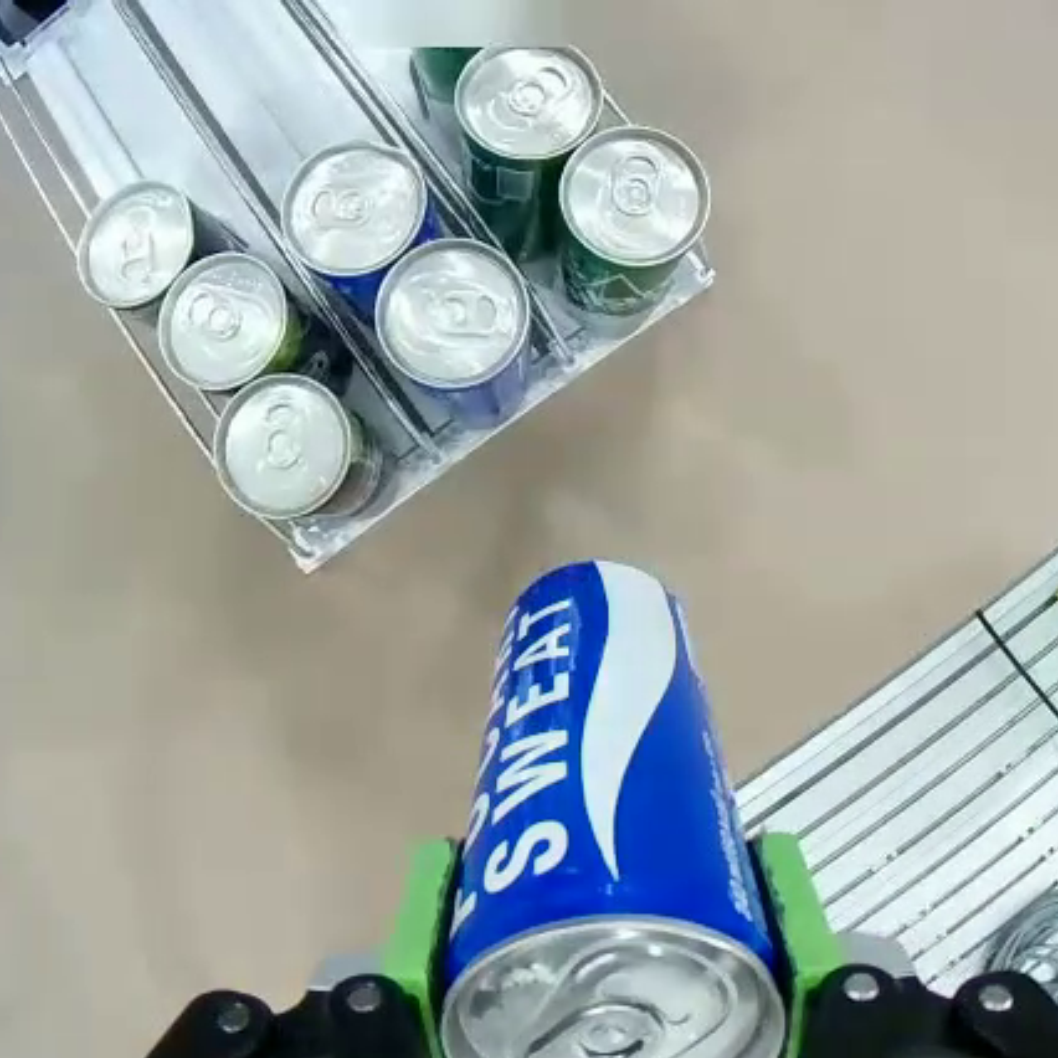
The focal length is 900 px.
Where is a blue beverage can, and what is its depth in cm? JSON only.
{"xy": [612, 1004], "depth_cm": 11.3}
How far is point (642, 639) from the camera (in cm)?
17.9
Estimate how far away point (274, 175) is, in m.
0.40
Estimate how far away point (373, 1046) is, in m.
0.09
